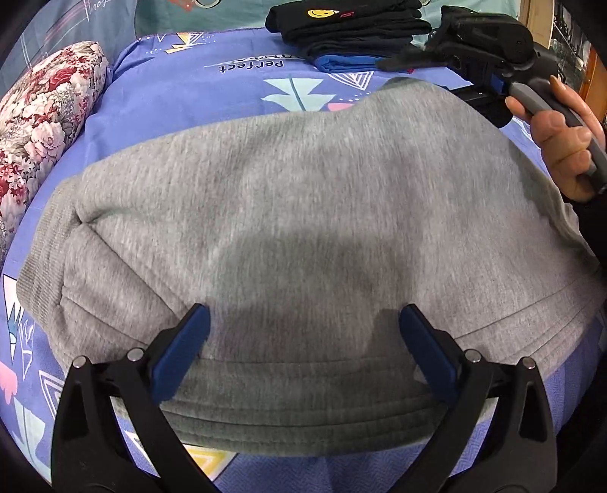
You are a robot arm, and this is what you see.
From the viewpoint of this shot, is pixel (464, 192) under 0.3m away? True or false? True.
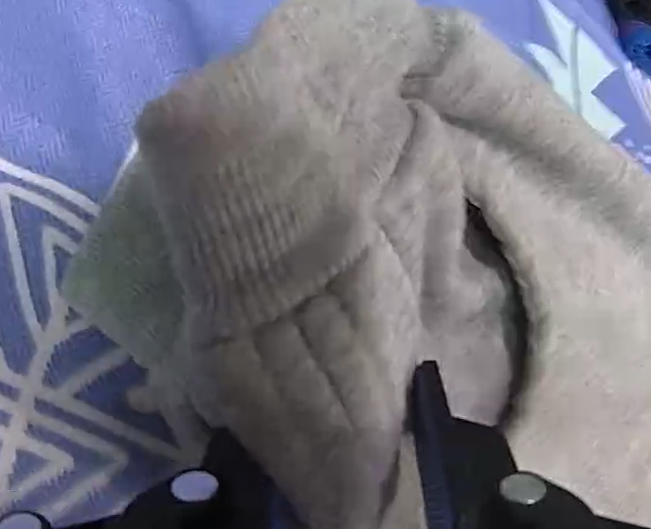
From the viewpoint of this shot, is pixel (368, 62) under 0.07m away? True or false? False.
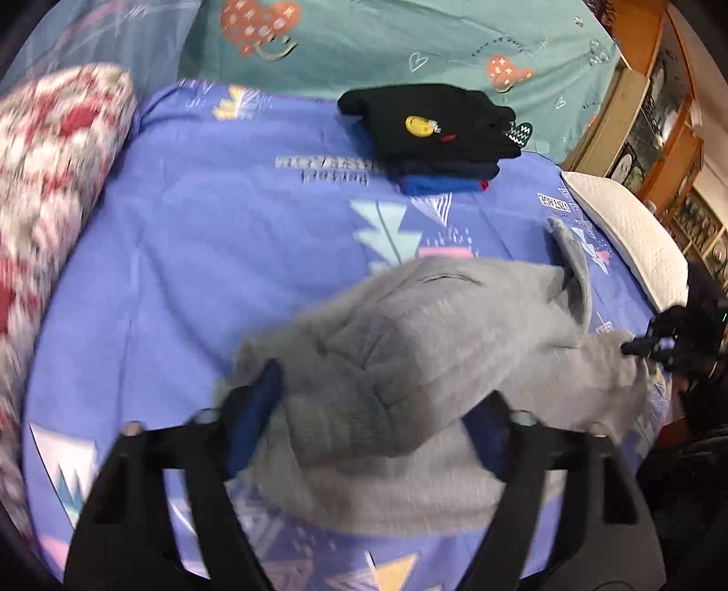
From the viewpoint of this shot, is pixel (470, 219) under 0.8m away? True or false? True.
